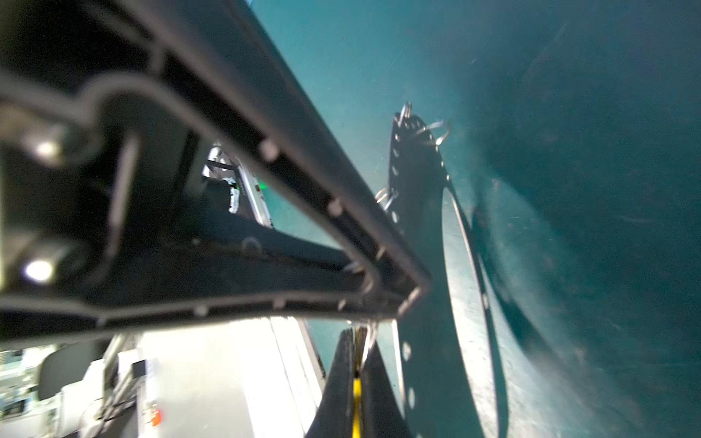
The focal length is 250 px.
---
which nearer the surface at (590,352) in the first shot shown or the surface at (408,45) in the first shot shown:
the surface at (590,352) in the first shot shown
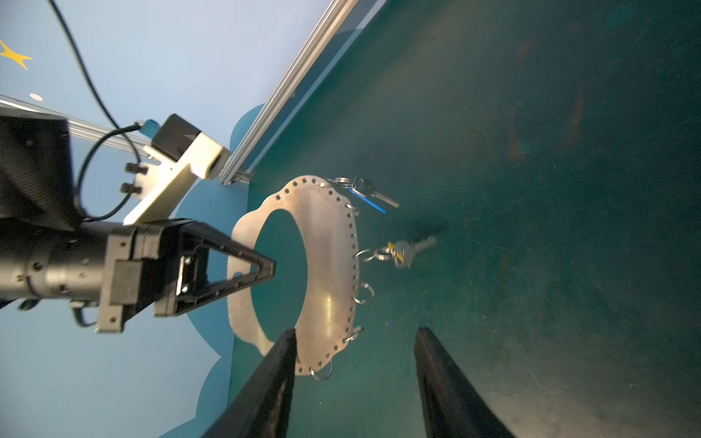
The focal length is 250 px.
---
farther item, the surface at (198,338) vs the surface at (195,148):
the surface at (198,338)
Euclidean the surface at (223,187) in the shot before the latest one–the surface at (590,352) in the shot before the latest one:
40 cm
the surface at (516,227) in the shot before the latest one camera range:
16 cm
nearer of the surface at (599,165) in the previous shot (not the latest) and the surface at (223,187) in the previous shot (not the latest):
the surface at (599,165) in the previous shot (not the latest)
